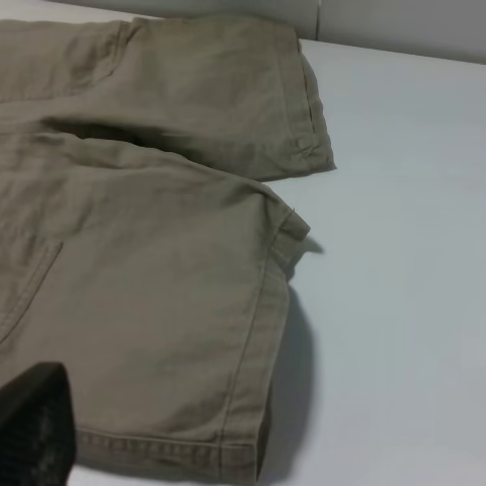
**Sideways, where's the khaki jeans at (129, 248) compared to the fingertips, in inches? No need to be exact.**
4 inches to the left

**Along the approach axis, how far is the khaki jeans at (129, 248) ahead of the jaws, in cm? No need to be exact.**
About 33 centimeters

